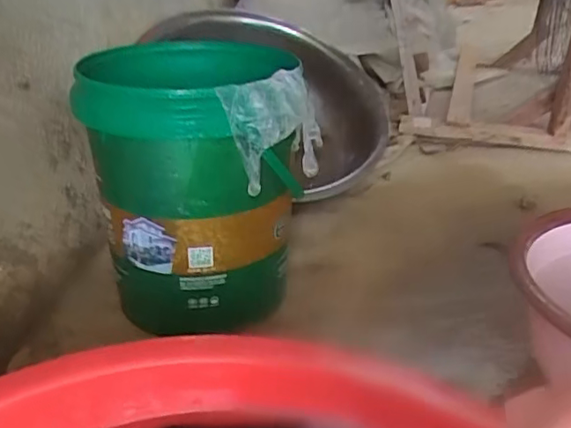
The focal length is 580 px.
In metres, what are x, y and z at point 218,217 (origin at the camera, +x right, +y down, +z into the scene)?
(-0.082, 0.005, 0.715)

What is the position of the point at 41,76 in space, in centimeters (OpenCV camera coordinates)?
(-33.8, -19.1, 80.5)

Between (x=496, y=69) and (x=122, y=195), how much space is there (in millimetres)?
2159

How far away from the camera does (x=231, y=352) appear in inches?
21.78

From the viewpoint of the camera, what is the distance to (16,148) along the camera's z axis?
2.570 ft

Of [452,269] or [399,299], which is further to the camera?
[452,269]

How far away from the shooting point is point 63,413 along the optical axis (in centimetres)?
52.1

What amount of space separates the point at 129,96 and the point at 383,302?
20.04 inches

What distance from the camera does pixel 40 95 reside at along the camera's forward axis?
2.660 ft

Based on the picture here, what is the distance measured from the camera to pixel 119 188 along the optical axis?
2.445 feet

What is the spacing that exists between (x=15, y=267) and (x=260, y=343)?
412 mm

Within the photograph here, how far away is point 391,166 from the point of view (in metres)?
1.43

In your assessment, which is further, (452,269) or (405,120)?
(405,120)

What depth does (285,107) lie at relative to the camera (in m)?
0.67

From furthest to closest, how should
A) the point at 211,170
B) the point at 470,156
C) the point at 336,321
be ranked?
the point at 470,156, the point at 336,321, the point at 211,170

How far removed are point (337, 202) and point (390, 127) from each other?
54.6 cm

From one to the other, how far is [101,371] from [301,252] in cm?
56.4

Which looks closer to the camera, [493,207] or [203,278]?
[203,278]

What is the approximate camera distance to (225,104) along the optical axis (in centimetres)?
63.3

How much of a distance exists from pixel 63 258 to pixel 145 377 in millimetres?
419

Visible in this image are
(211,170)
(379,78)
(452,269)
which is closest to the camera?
(211,170)

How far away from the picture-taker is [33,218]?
81.8cm

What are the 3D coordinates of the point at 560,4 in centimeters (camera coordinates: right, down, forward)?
(90.4, -68.7, 191.6)
